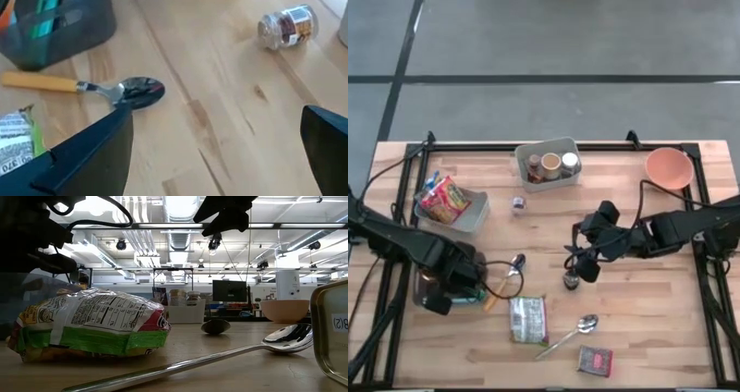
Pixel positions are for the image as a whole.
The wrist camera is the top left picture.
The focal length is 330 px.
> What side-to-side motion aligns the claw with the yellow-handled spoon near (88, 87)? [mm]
122 millimetres left.
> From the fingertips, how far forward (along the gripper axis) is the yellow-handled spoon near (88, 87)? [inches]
8.9 inches.
